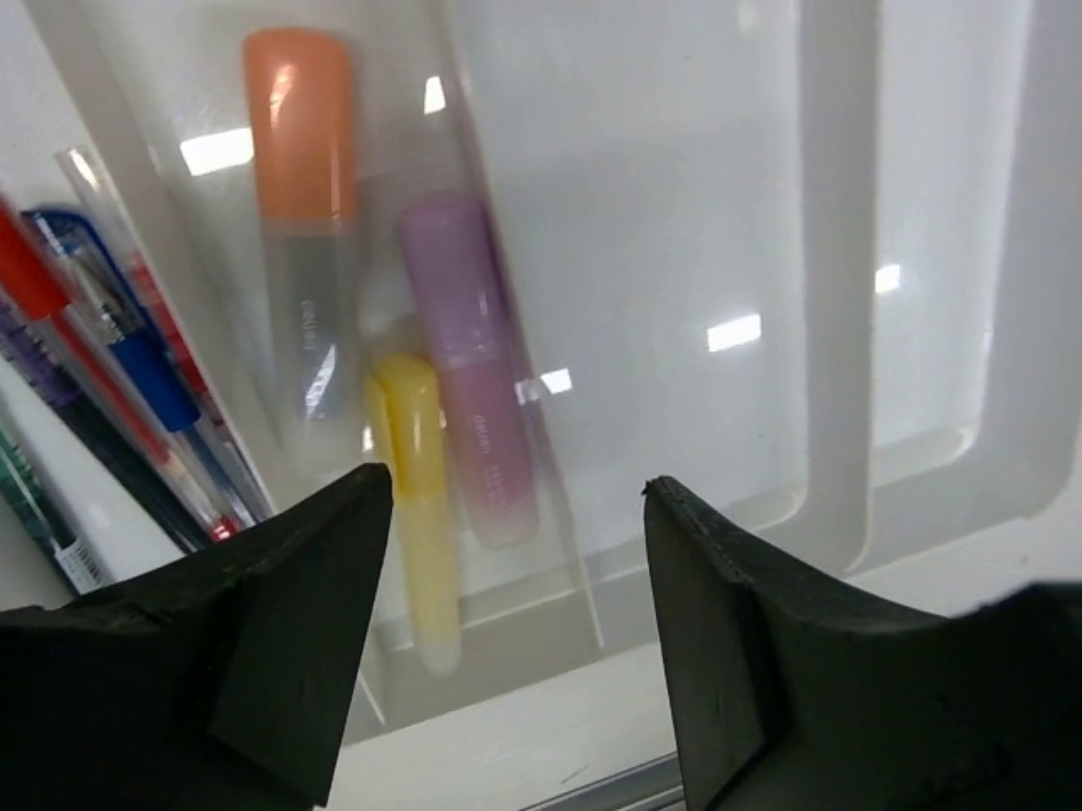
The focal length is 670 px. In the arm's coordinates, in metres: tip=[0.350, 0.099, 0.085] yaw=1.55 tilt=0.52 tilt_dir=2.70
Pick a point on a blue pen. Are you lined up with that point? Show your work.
Blue pen: pixel (80, 252)
Where the gripper would land: (480, 396)
Offset right in the image ≈ -0.100 m
Offset up in the image ≈ 0.045 m
Image right, in the arm's axes = (cos(yaw), sin(yaw)) = (cos(1.55), sin(1.55)) = (0.021, 1.000)
Image up, in the arm's axes = (-sin(yaw), cos(yaw)) = (-1.000, 0.021)
Move = offset right × image right + offset up × image up = -0.100 × (0.021, 1.000) + 0.045 × (-1.000, 0.021) = (-0.047, -0.099) m
Target = tip + move = (0.350, 0.099) + (-0.047, -0.099) = (0.303, 0.000) m
Distance to move = √((-0.047)² + (-0.099)²) = 0.110 m
Lined up (within 0.02 m)? 0.110 ≥ 0.02, so no
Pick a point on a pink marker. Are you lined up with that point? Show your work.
Pink marker: pixel (445, 237)
Where the gripper would land: (480, 396)
Offset right in the image ≈ -0.009 m
Offset up in the image ≈ 0.047 m
Image right, in the arm's axes = (cos(yaw), sin(yaw)) = (cos(1.55), sin(1.55)) = (0.021, 1.000)
Image up, in the arm's axes = (-sin(yaw), cos(yaw)) = (-1.000, 0.021)
Move = offset right × image right + offset up × image up = -0.009 × (0.021, 1.000) + 0.047 × (-1.000, 0.021) = (-0.047, -0.008) m
Target = tip + move = (0.350, 0.099) + (-0.047, -0.008) = (0.303, 0.091) m
Distance to move = √((-0.047)² + (-0.008)²) = 0.048 m
Lined up (within 0.02 m)? 0.048 ≥ 0.02, so no
